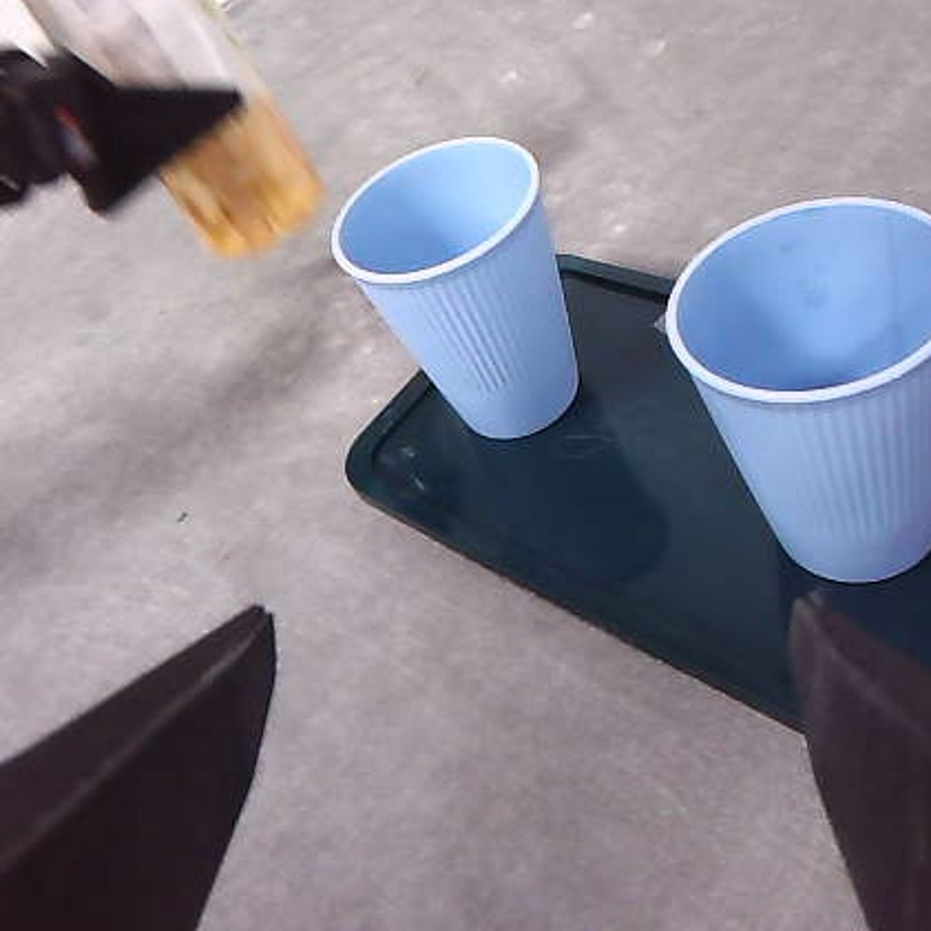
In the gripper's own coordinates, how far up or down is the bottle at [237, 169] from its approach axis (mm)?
up: 12 millimeters
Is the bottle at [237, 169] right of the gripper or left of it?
left
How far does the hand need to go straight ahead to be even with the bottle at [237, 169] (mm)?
305 millimeters
